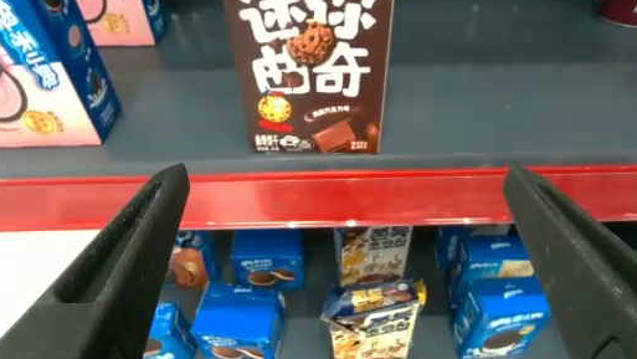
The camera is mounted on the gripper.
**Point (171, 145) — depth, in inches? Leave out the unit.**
10.2

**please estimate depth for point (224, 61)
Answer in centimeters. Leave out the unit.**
33.8

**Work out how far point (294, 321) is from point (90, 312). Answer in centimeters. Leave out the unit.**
53.4

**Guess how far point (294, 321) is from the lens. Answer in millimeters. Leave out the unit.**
577

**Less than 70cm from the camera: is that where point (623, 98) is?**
Yes

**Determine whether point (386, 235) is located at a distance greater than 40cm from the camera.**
Yes

